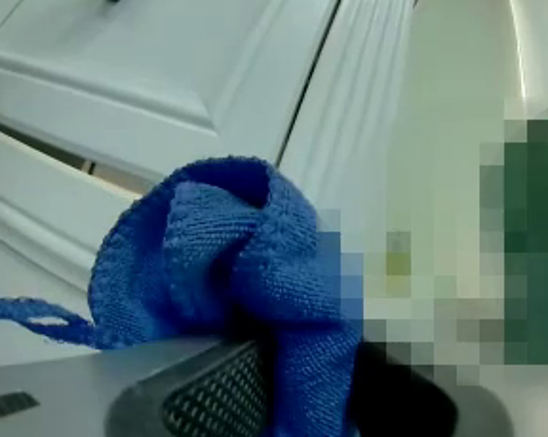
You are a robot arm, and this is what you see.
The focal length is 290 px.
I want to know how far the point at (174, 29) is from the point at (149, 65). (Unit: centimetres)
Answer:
The Euclidean distance from the point at (174, 29) to the point at (149, 65) measures 3.1 cm.
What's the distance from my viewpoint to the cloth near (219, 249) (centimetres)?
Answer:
In this image, the depth of the cloth near (219, 249) is roughly 8.5 cm.
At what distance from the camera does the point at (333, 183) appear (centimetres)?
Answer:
Along the camera's viewing axis, the point at (333, 183) is 13.3 cm out.
